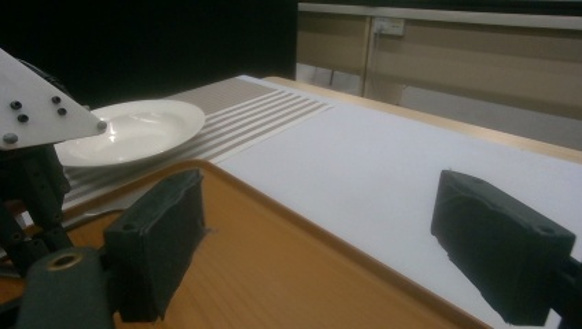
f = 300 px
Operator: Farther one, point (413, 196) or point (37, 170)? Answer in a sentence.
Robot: Between point (413, 196) and point (37, 170), the object deeper in the scene is point (413, 196).
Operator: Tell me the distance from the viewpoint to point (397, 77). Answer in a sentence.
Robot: The camera depth at point (397, 77) is 141.5 cm.
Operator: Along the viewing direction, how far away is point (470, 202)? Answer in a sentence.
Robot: The distance from the camera to point (470, 202) is 8.2 cm.
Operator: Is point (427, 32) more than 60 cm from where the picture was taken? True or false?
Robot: true
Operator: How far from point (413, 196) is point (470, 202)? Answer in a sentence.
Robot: The segment joining point (470, 202) and point (413, 196) has a length of 26.2 cm.
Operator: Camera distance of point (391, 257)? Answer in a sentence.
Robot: Relative to the camera, point (391, 257) sits at a depth of 25.7 cm.
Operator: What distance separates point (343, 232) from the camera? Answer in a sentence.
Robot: Looking through the camera, point (343, 232) is about 28.3 cm away.
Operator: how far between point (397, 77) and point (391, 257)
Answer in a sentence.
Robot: The direct distance between point (397, 77) and point (391, 257) works out to 132.8 cm.
